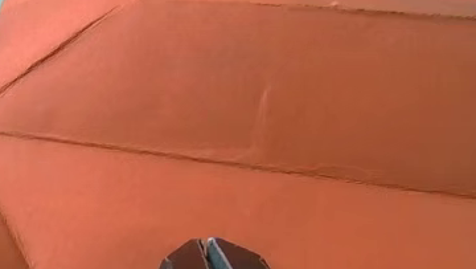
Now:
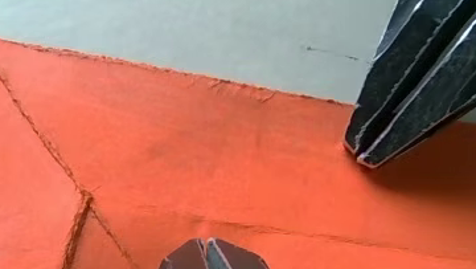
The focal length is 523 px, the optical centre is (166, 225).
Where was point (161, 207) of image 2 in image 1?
out of view
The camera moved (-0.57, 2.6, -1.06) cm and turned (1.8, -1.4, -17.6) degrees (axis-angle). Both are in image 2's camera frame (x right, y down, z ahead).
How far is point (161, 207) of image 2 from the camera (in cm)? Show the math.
Match in image 1: out of view, so can't triangulate
Depth by eye ~ 10.9 cm
